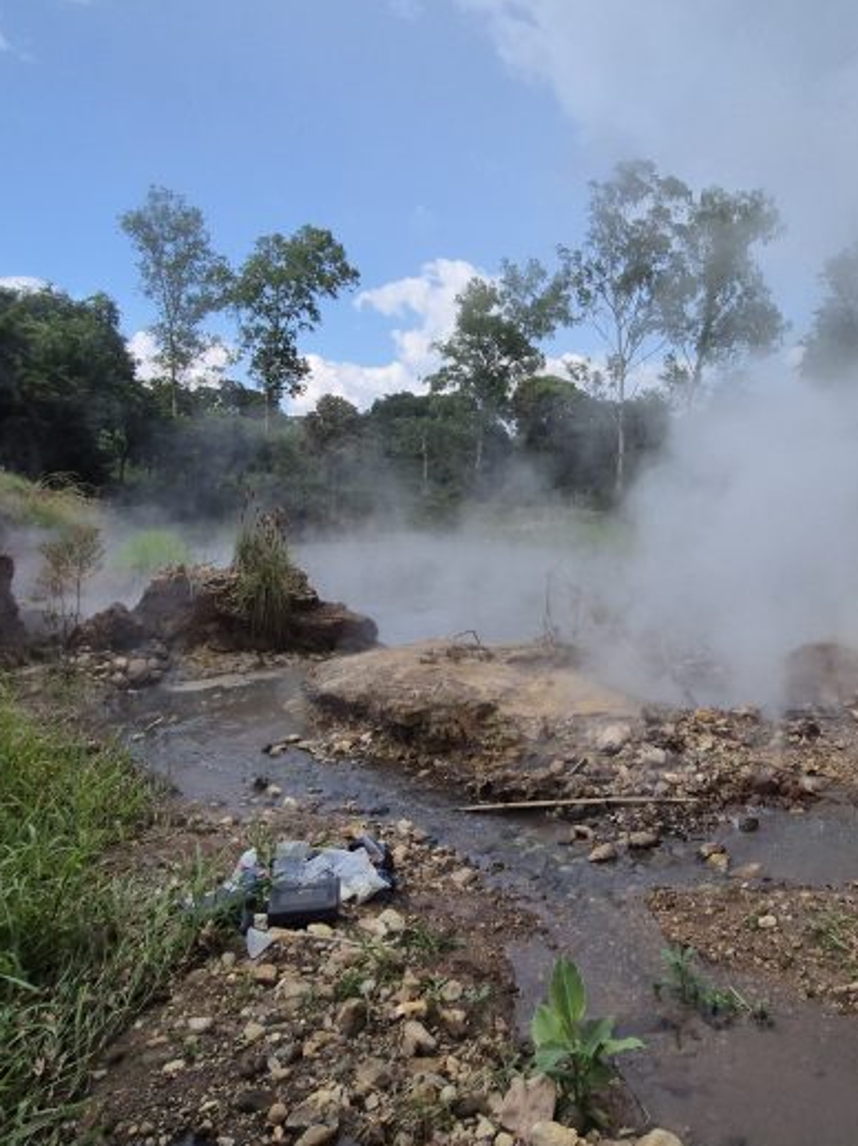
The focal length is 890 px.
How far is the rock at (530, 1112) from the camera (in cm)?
250.4
